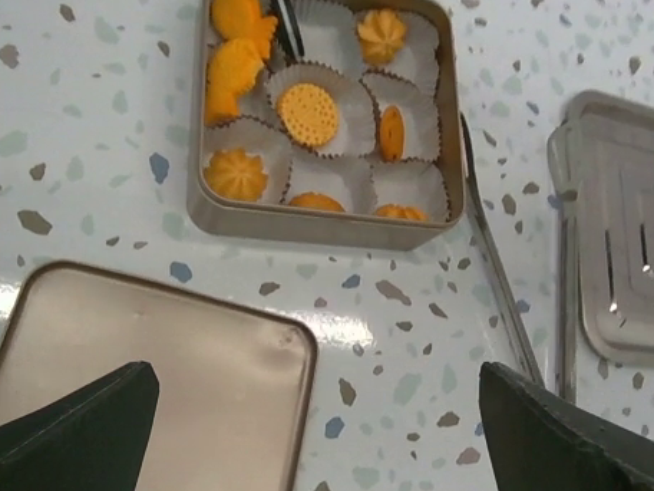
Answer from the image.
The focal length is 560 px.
1. Work out how far the point at column 297, row 112 is from the camera's viewpoint. I need it in mm.
Approx. 411 millimetres.
2. If I'm looking through this camera, how far away is the point at column 132, row 115 (mm)?
Approx. 389 millimetres.
3. From the camera's point of view, how much farther is the point at column 350, row 50 than the point at column 2, row 312 (mm)?
Approx. 106 millimetres.
4. So which is further, the point at column 375, row 204 or the point at column 106, row 444?
The point at column 375, row 204.
5. How far does the camera sit from the point at column 436, row 386 (mm)?
Approx. 406 millimetres.
